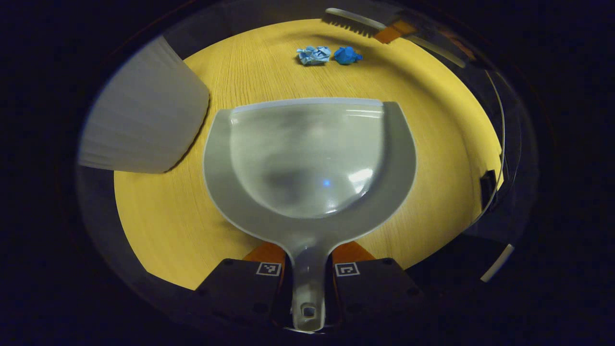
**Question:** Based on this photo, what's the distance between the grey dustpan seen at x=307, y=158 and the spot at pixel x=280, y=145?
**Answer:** They're about 3.1 cm apart.

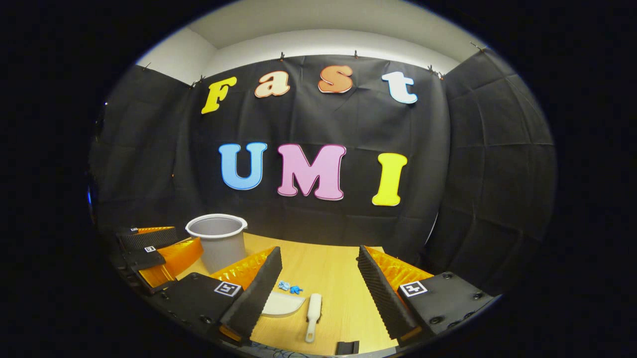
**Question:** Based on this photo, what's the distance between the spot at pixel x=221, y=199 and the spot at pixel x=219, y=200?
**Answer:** They're about 1.9 cm apart.

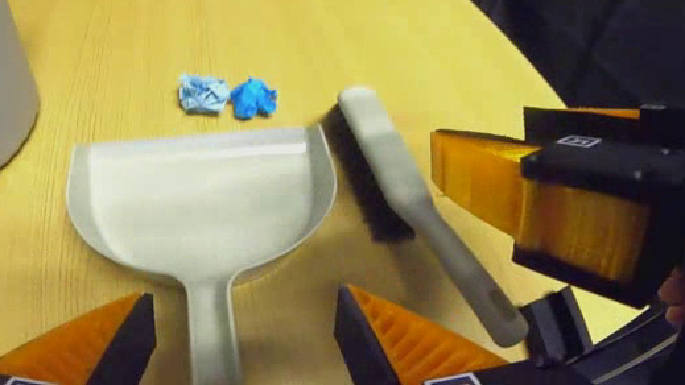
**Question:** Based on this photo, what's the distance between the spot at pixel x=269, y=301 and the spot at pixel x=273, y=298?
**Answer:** They're about 0.3 cm apart.

